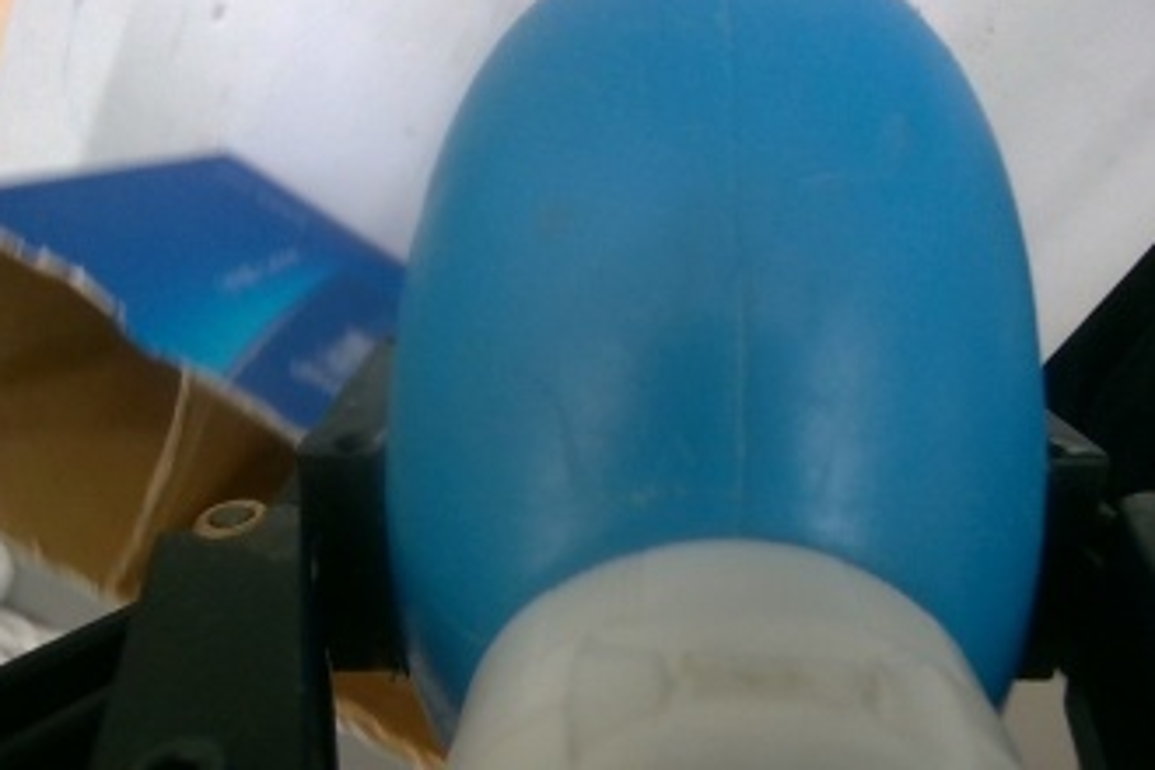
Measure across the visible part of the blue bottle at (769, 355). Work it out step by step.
Real span ≈ 6.3 cm
Opposite edges: (400, 355), (1037, 355)
Apparent span = 1037 - 400 = 637 px
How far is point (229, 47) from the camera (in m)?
0.354
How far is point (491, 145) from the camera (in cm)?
7.8
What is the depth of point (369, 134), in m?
0.359
